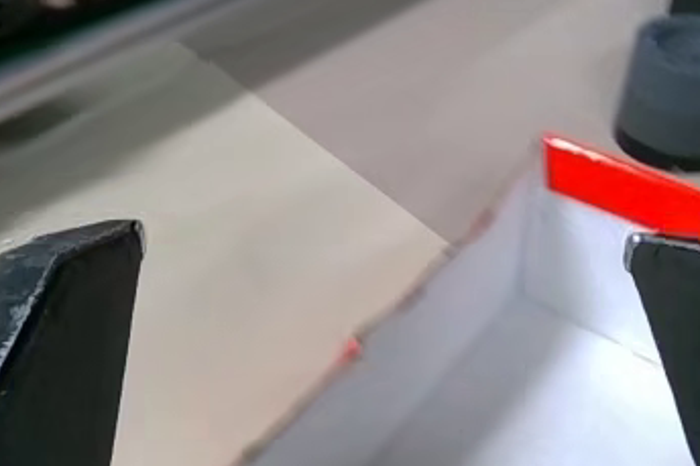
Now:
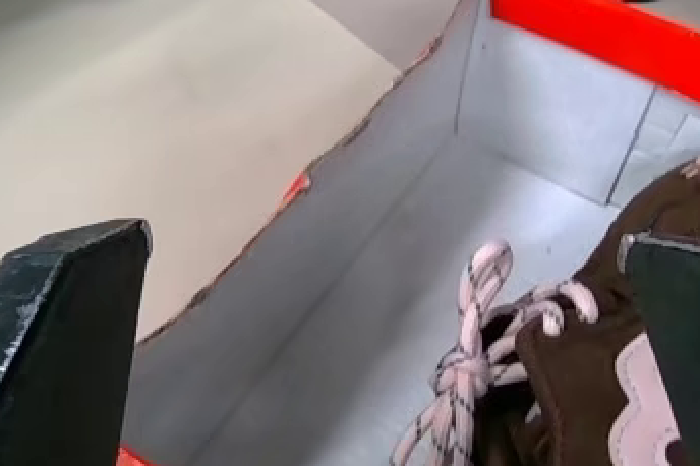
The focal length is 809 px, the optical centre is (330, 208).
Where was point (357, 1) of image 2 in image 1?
[418, 184]
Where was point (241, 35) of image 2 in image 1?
[307, 223]
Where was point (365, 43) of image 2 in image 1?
[427, 227]
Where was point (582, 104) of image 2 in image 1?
hidden
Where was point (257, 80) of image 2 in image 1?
[323, 268]
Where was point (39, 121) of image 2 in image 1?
hidden
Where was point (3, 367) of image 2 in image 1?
on the gripper
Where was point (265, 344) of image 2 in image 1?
out of view
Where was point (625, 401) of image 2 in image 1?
out of view
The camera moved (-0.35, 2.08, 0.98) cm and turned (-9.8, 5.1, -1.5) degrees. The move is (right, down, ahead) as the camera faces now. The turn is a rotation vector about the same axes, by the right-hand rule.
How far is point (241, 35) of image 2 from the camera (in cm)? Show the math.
Match in image 1: (307, 223)
Lens distortion: small
Without the rotation = (307, 223) rotated by (9.8, -5.1, 1.5) degrees = (235, 82)
Shift in y = 82 - 35 = 47 px
Pixels from centre = 82 - 208 = -126 px
Depth = (focal length * move down - pixels from centre * move ahead) / shift = (809 * 2.08 - (-126) * 0.98) / 47 = (1682.72 - (-123.48)) / 47 = 1806.2 / 47 = 38.4 cm
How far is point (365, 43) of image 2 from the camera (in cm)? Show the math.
Match in image 1: (427, 227)
Lens distortion: small
Without the rotation = (427, 227) rotated by (9.8, -5.1, 1.5) degrees = (356, 90)
Shift in y = 90 - 43 = 47 px
Pixels from centre = 90 - 208 = -118 px
Depth = (focal length * move down - pixels from centre * move ahead) / shift = (809 * 2.08 - (-118) * 0.98) / 47 = (1682.72 - (-115.64)) / 47 = 1798.36 / 47 = 38.3 cm
